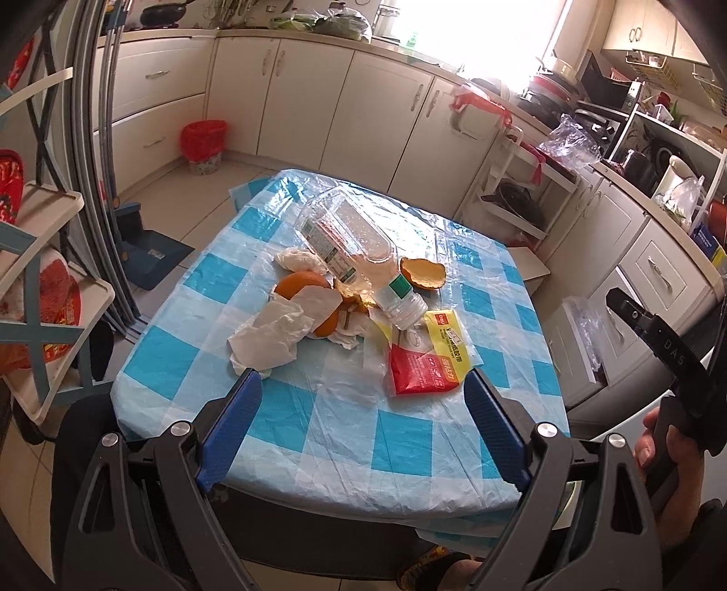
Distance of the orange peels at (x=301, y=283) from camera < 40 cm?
yep
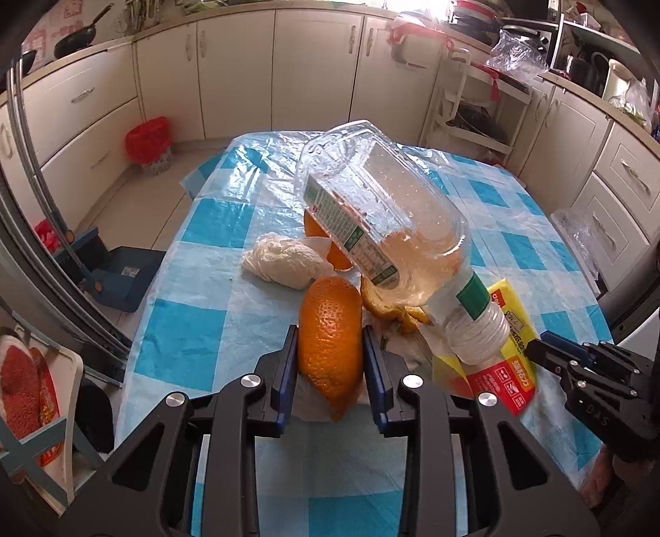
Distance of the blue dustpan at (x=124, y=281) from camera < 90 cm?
yep
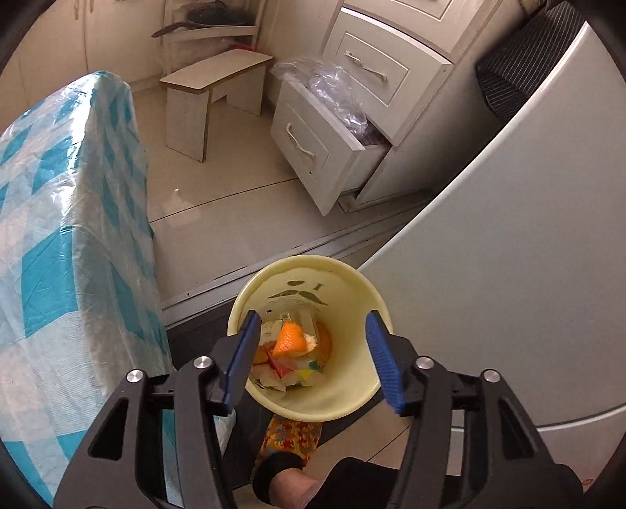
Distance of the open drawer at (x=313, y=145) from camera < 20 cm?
nope
